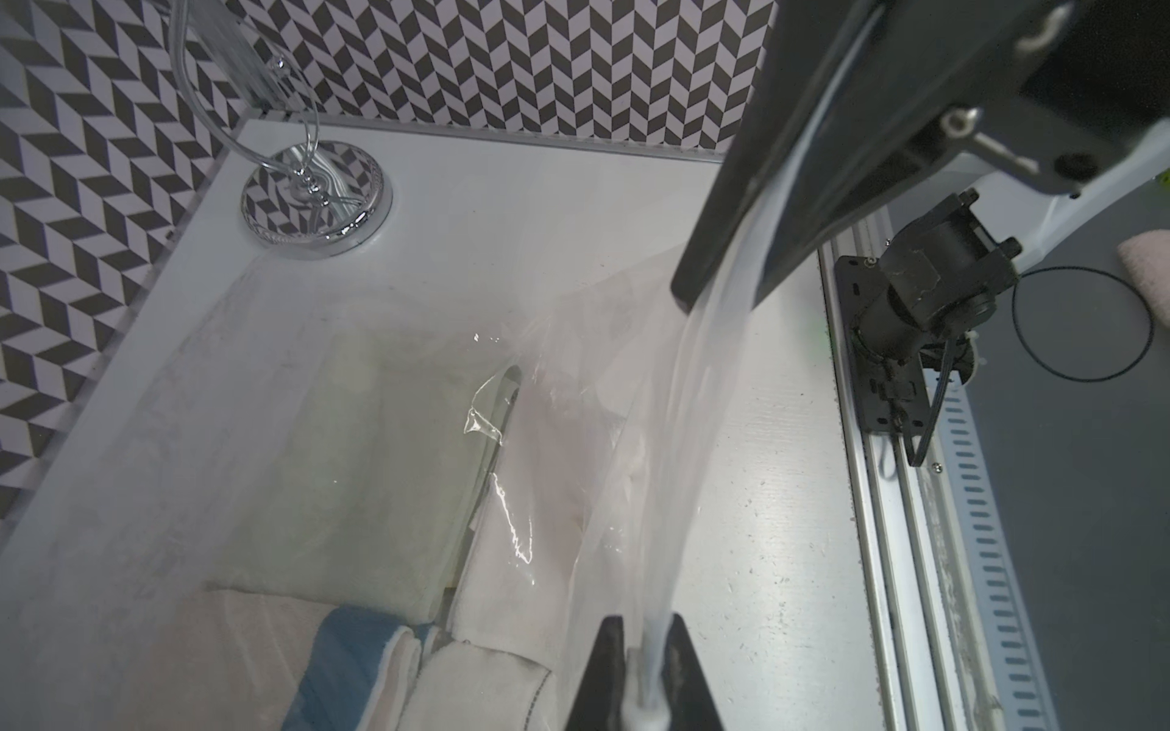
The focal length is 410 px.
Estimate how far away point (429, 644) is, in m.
0.300
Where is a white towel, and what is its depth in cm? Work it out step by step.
Pixel: (481, 689)
Edges: (415, 686), (554, 686)
Apparent size = 554 - 415 = 139 px
Actual size ≈ 9.9 cm
Distance from the camera = focal length * actual size / apparent size = 410 * 9.9 / 139 = 29.2 cm
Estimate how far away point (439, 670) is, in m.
0.295
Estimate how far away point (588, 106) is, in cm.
51.8
